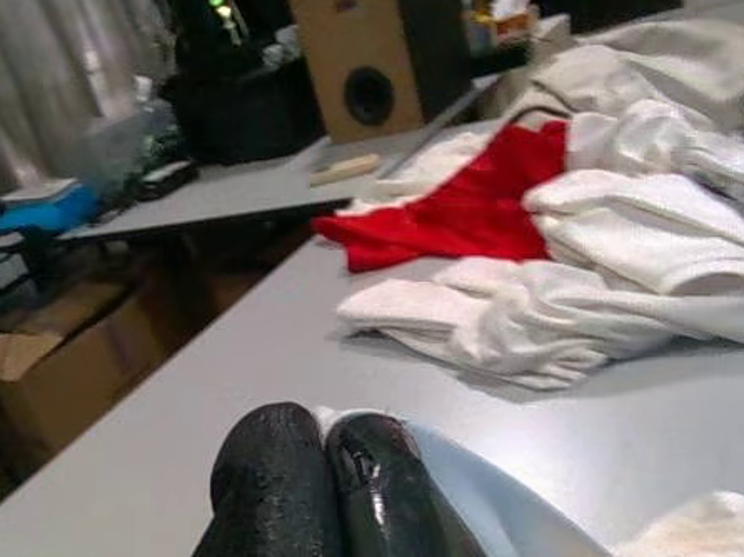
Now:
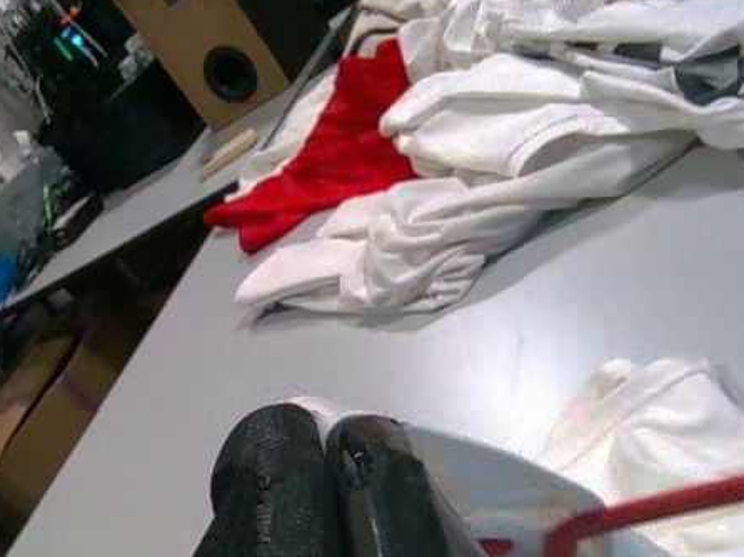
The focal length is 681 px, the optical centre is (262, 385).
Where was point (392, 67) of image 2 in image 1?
[552, 148]
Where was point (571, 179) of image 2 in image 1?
[715, 315]
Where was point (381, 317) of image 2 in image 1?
[482, 378]
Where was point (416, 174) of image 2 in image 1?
[549, 256]
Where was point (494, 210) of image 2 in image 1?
[631, 318]
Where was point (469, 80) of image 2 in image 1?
[637, 189]
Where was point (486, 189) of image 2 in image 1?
[627, 295]
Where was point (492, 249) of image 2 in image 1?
[616, 353]
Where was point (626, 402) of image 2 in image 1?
[729, 537]
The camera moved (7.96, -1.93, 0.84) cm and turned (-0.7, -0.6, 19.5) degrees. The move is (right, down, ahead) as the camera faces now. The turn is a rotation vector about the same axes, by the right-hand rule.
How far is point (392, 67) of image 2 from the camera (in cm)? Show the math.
Match in image 1: (552, 148)
Lens distortion: small
Corrected for the turn = (552, 148) rotated by (0.7, 0.6, -19.5) degrees = (464, 52)
Parallax in x = 464 - 392 = 72 px
Pixels from centre = 464 - 262 = 202 px
Depth = (focal length * move right - pixels from centre * move ahead) / parallax = (681 * 7.96 - 202 * 0.84) / 72 = (5420.76 - 169.68) / 72 = 5251.08 / 72 = 72.9 cm
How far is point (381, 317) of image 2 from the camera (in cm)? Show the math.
Match in image 1: (482, 378)
Lens distortion: small
Corrected for the turn = (482, 378) rotated by (0.7, 0.6, -19.5) degrees = (474, 295)
Parallax in x = 474 - 381 = 93 px
Pixels from centre = 474 - 262 = 212 px
Depth = (focal length * move right - pixels from centre * move ahead) / parallax = (681 * 7.96 - 212 * 0.84) / 93 = (5420.76 - 178.08) / 93 = 5242.68 / 93 = 56.4 cm
